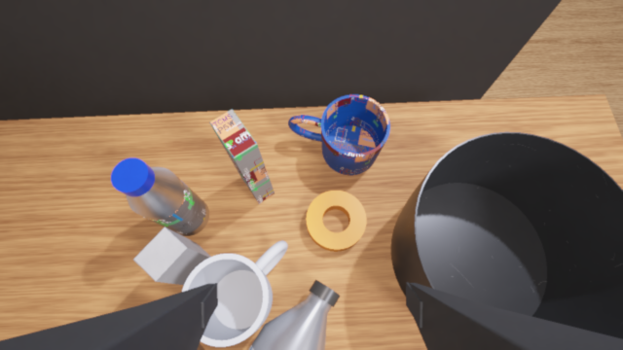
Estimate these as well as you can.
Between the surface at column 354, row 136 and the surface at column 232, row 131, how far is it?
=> 19.8 centimeters
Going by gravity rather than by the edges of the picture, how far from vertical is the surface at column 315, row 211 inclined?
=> 90 degrees
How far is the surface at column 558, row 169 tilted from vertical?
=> 1 degree
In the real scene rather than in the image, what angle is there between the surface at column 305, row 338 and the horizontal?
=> 30 degrees
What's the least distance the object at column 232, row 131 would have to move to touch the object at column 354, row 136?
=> 5.8 centimeters
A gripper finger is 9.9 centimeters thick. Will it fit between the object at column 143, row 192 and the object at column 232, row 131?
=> nope
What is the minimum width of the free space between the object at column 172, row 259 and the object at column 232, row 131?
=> 8.2 centimeters
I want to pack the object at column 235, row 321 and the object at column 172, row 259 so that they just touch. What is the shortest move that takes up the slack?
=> 1.3 centimeters
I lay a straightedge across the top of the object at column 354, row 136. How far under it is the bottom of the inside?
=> 6.4 centimeters
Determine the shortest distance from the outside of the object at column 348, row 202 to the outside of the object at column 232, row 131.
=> 4.8 centimeters
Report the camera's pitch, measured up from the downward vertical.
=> 20 degrees
